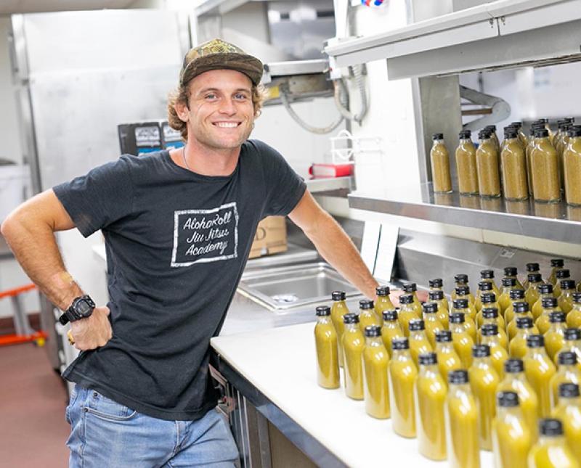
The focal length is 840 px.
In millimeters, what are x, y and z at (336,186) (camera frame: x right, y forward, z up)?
(234, 4230, 239)

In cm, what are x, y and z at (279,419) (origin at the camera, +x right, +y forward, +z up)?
(-3, 224, -50)

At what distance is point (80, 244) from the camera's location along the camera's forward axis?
5.27 metres

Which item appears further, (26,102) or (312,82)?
(26,102)

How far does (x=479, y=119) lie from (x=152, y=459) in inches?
67.6

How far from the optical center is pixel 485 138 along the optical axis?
2.41m

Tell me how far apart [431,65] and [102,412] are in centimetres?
144

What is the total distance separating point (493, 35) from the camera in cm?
190

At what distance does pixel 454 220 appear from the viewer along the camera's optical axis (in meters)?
2.27

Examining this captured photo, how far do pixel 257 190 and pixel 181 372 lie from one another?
2.14 feet

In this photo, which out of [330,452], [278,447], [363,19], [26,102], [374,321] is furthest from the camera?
[26,102]

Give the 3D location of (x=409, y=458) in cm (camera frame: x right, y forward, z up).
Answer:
(25, 177, -48)

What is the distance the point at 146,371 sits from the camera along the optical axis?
8.66 ft

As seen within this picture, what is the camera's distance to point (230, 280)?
2.72 m

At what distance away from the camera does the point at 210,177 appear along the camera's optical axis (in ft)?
8.77

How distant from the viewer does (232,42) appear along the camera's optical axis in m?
5.09

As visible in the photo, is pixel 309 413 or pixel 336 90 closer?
pixel 309 413

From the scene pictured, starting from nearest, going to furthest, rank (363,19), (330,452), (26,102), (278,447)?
1. (330,452)
2. (278,447)
3. (363,19)
4. (26,102)

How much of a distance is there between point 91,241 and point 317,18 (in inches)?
78.0

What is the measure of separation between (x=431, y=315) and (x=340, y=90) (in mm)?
2118

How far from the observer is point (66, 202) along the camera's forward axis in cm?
252

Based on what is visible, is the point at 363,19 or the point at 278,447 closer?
the point at 278,447

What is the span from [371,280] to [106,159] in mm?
2834
